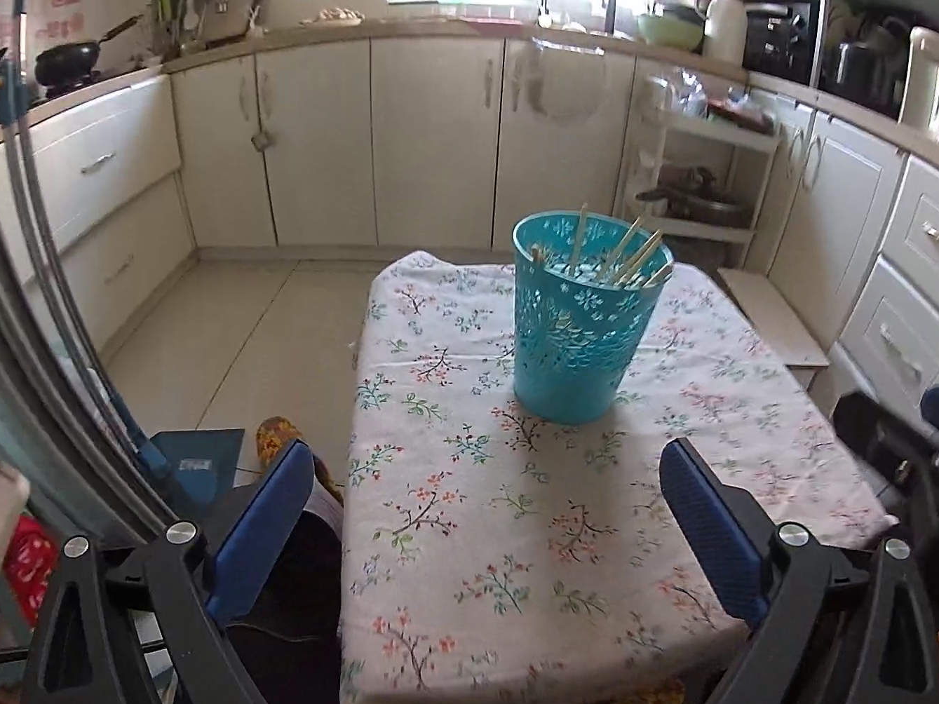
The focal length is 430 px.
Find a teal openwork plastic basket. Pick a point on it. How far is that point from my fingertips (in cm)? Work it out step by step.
Where the fingertips would meet: at (482, 434), depth ≈ 13.1 cm
Teal openwork plastic basket: at (578, 332), depth ≈ 31.9 cm
Ahead = object depth - fingertip depth = 31.9 - 13.1 = 18.8 cm
Right of the fingertips ≈ 7.2 cm
Down from the fingertips ≈ -2.7 cm
Straight-line distance = √(ahead² + right² + down²) = √(18.8² + 7.2² + (-2.7)²) = 20.3 cm
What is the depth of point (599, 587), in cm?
26.0
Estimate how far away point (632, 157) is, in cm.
115.8
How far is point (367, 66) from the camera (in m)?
1.037
